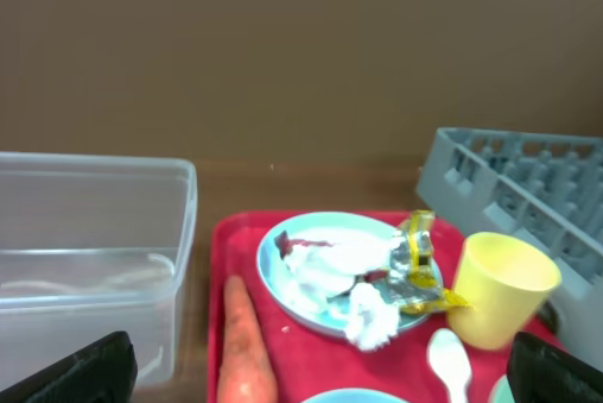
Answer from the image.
Operator: How far should the end effector advance along its axis to be level with the orange carrot at (246,400)? Reply in plain English.
Robot: 0.087 meters in the pointing direction.
Operator: How far forward is the pale blue plate at (325,325), measured from the fingertips along where the gripper points? Reply in plain English.
Robot: 0.172 meters.
Operator: Say the move that gets the fingers lined up with the orange carrot at (246,400). Reply in plain English.
Robot: 0.046 meters left and 0.128 meters down in the tool frame.
